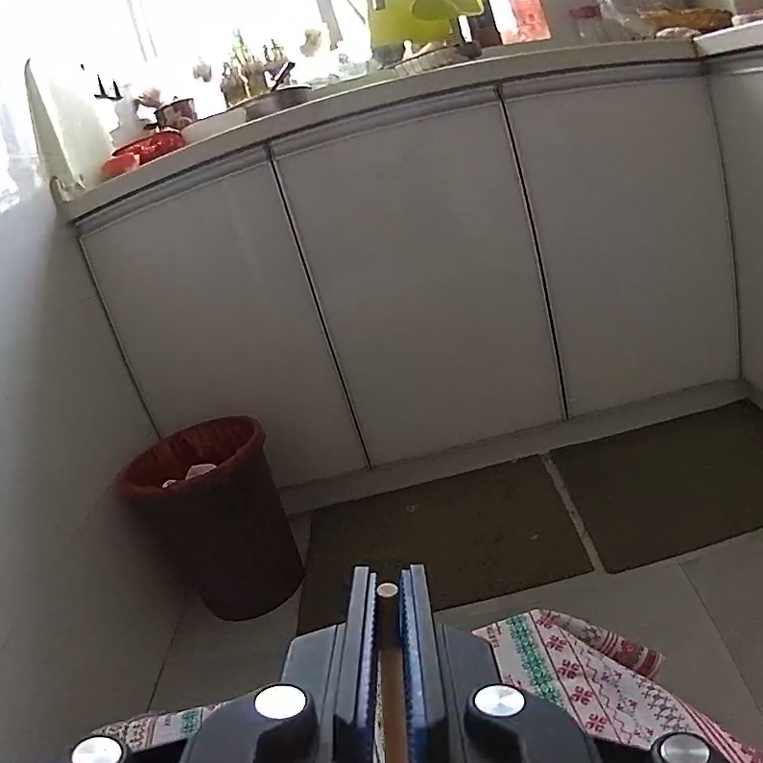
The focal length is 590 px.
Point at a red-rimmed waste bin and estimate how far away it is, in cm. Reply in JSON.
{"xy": [222, 528], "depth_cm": 90.2}
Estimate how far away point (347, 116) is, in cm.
86.1
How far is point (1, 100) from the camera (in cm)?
70.7
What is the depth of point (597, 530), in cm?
94.7
